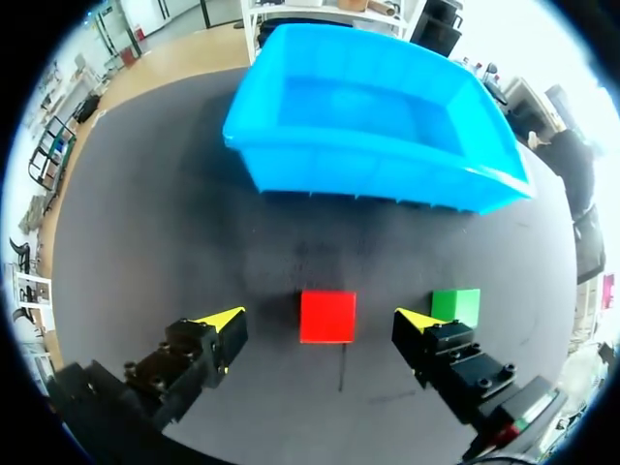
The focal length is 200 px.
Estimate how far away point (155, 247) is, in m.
0.131
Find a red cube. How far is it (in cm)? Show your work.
Position in the image: (327, 310)
Edge pixels: (301, 317), (355, 317)
Size in the image = 355 - 301 = 54 px
True size ~ 3.0 cm
Depth = focal length * true size / size in the image = 200 * 3.0 / 54 = 11.1 cm
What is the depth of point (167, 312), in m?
0.121
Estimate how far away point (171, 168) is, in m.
0.148
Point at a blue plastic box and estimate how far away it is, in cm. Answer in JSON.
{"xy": [343, 110], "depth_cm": 16.8}
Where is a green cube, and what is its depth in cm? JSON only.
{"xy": [457, 304], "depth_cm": 11.0}
